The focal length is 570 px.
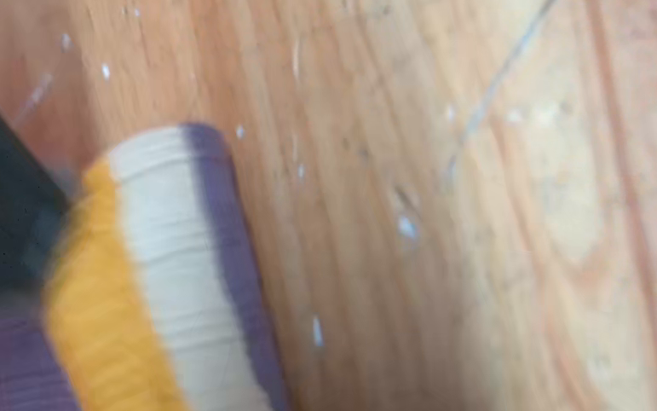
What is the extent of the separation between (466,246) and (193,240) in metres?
0.04

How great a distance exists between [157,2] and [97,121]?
0.087 ft

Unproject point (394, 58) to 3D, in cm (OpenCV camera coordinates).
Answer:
(0.9, -2.1, 9.4)

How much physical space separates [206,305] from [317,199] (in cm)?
2.5

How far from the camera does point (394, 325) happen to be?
0.09 meters

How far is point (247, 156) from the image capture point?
10.3cm

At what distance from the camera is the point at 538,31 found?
3.38 inches

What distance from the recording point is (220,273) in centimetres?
9.5

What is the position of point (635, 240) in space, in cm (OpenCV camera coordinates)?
(3.8, 0.5, 8.0)

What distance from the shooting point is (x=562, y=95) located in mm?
84

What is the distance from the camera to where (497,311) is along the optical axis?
8.6 centimetres

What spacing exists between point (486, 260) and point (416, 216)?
0.039 ft

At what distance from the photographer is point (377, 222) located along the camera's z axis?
0.09 metres

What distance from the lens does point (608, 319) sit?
0.08 metres

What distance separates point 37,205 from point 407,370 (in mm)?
60

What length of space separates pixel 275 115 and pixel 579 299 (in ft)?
0.18

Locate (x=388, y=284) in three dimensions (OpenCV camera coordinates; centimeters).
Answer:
(0.9, 1.2, 9.2)

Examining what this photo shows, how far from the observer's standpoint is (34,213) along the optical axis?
0.08m
